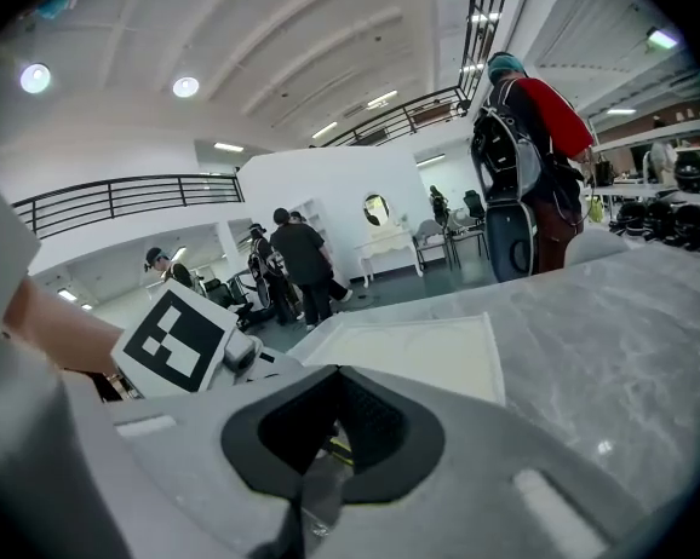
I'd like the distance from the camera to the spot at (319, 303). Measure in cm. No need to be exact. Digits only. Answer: 217
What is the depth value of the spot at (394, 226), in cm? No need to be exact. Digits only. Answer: 289
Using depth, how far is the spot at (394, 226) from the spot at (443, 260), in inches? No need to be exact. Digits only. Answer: 40
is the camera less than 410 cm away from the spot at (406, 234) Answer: Yes.
